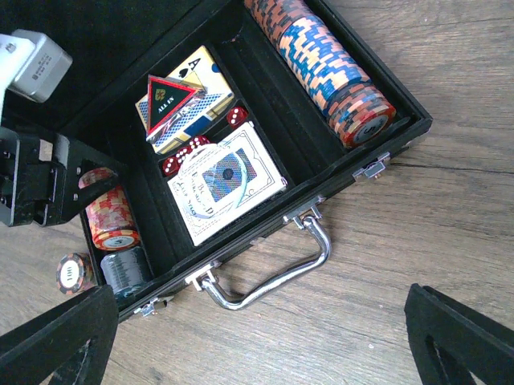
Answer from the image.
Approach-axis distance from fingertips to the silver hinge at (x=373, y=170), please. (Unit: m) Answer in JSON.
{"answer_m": 0.120}
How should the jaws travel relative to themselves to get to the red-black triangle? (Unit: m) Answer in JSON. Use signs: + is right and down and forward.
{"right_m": -0.082, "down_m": -0.031, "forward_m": 0.219}
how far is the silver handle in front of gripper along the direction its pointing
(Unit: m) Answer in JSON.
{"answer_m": 0.116}
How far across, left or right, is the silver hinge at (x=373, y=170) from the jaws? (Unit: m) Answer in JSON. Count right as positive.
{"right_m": 0.074}
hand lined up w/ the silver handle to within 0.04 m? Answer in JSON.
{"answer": false}
